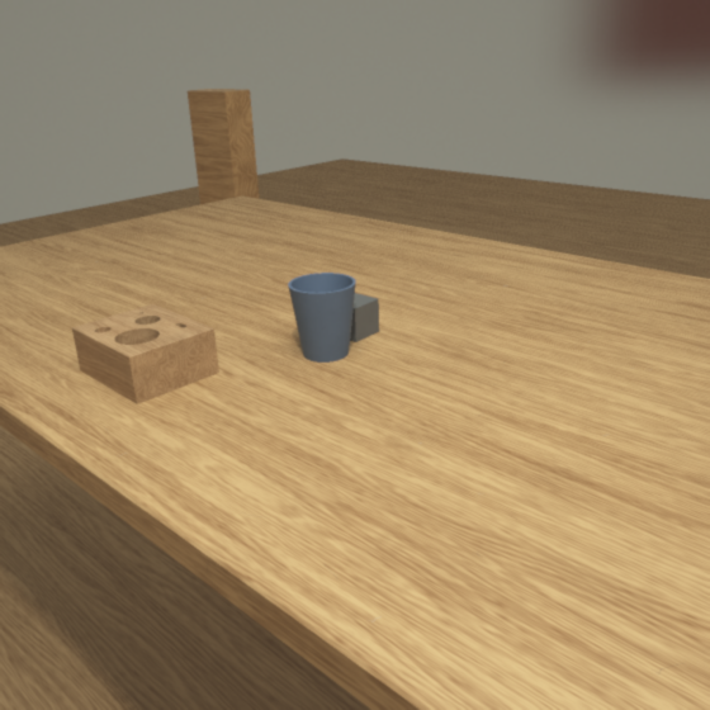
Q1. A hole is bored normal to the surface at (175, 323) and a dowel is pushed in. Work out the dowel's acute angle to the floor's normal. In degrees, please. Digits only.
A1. 2

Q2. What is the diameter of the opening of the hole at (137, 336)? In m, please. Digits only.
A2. 0.042

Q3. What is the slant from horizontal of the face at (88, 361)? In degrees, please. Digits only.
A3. 90

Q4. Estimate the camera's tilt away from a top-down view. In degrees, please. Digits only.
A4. 67

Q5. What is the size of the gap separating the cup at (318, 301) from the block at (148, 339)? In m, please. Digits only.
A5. 0.082

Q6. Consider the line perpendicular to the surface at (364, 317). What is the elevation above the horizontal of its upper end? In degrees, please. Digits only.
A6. 0

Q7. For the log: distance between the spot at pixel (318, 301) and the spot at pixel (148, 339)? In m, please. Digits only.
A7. 0.174

